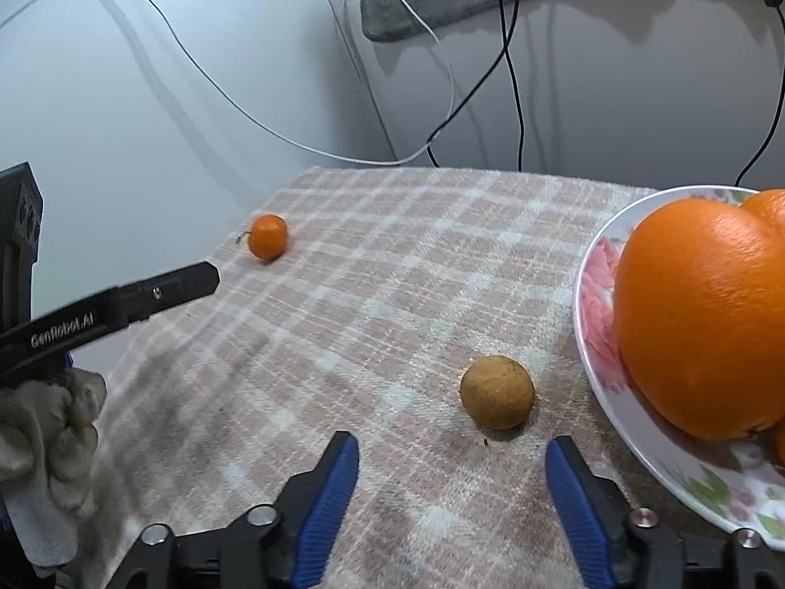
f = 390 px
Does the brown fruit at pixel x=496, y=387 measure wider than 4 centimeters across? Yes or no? No.
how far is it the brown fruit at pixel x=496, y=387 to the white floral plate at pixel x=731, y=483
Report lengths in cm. About 8.7 centimeters.
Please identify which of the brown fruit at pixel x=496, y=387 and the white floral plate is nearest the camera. The white floral plate.
